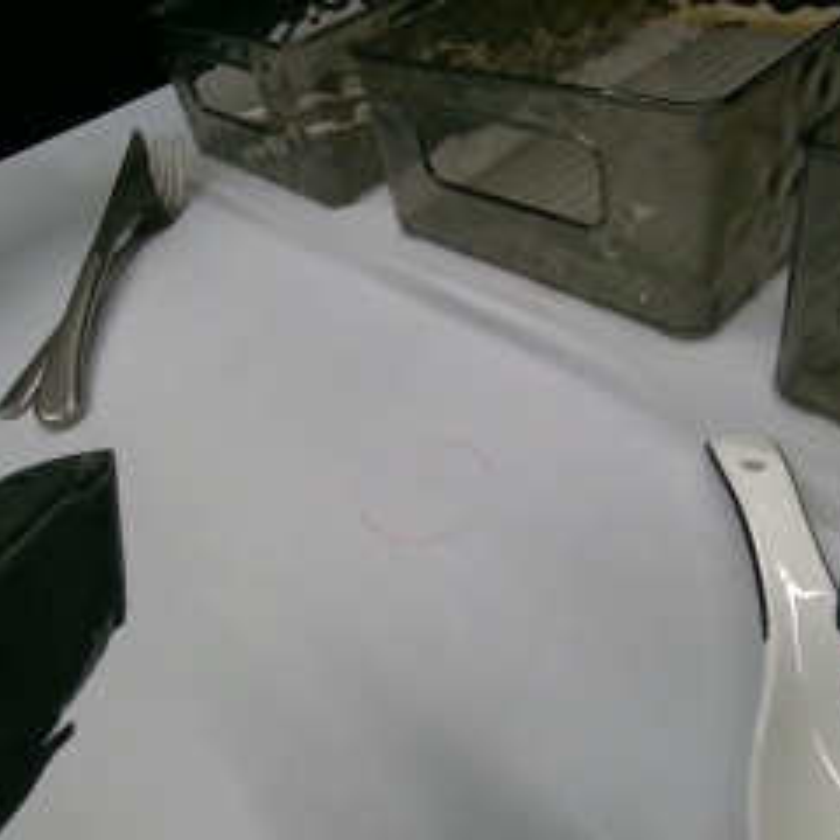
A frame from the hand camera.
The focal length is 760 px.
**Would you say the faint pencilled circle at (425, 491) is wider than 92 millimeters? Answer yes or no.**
No

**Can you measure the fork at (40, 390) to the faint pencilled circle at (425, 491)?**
173 millimeters

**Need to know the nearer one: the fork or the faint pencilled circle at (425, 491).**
The faint pencilled circle

